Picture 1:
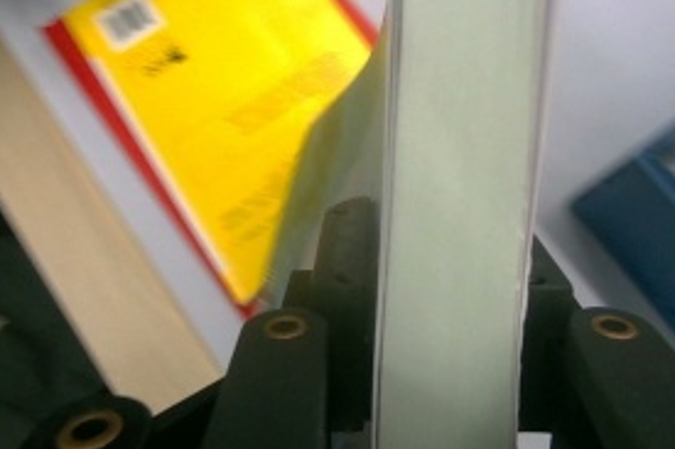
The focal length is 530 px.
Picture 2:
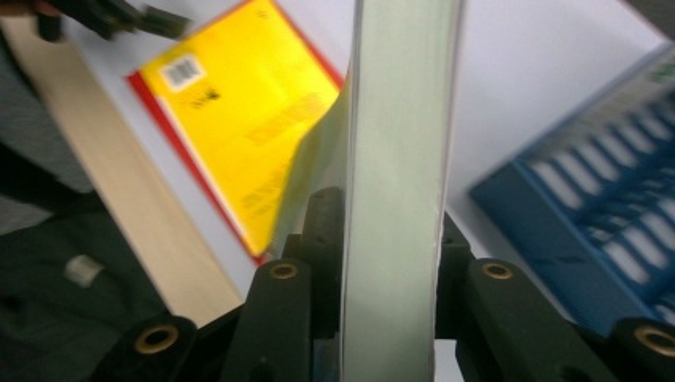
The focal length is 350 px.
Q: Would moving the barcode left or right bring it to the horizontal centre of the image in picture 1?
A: Right
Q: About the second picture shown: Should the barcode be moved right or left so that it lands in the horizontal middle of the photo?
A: Right
